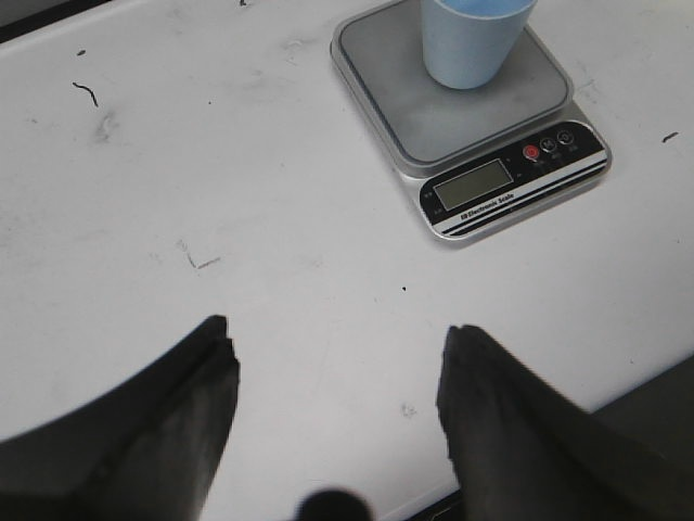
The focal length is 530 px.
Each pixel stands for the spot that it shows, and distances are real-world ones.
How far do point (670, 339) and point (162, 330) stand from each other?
341 mm

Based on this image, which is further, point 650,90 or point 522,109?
point 650,90

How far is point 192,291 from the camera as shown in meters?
0.379

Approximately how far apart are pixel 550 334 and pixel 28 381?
350 mm

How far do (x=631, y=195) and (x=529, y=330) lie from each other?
5.21 inches

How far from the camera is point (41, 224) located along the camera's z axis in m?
0.403

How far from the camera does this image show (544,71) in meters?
0.399

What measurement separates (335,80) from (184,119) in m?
0.128

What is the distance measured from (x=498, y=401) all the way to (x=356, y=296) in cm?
28.1

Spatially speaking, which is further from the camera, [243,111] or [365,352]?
[243,111]

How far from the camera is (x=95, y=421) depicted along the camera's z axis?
0.245 feet

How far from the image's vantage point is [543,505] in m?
0.077

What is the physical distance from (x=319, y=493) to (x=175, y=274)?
17.7 centimetres

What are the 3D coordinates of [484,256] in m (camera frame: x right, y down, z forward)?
(0.098, 0.015, 0.381)

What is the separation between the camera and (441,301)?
369 millimetres

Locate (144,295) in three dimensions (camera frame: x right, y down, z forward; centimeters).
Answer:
(-14.4, 4.2, 37.8)

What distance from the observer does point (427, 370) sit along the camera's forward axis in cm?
35.2

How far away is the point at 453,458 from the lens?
0.113m

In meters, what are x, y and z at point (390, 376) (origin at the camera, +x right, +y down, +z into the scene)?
(0.028, 0.092, 0.351)

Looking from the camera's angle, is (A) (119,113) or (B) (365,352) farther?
(A) (119,113)

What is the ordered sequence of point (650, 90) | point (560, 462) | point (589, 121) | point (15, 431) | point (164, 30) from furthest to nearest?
point (164, 30), point (650, 90), point (589, 121), point (15, 431), point (560, 462)

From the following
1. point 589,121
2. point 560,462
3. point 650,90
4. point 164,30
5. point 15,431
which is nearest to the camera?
point 560,462

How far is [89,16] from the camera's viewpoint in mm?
482
